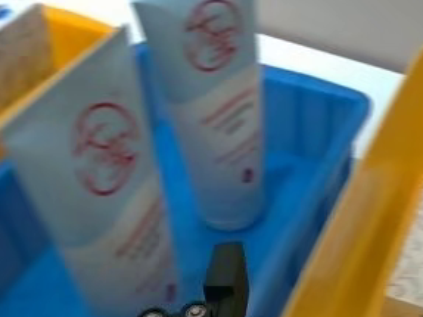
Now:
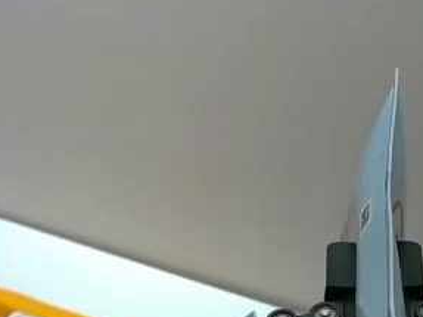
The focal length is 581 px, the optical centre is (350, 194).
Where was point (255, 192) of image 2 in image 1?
out of view
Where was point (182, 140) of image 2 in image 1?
out of view
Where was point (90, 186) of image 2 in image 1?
out of view
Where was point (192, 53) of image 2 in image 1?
out of view
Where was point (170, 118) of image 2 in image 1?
out of view
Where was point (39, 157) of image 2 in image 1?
out of view
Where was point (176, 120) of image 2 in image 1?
out of view
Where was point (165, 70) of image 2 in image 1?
out of view
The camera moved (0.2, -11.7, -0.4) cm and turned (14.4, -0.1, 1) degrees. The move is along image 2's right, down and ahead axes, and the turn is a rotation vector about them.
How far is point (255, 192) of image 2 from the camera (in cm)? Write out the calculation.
In image 1: out of view, so can't triangulate
Estimated depth ≈ 51.6 cm
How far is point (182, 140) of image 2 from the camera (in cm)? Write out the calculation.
In image 1: out of view, so can't triangulate
Estimated depth ≈ 51.3 cm
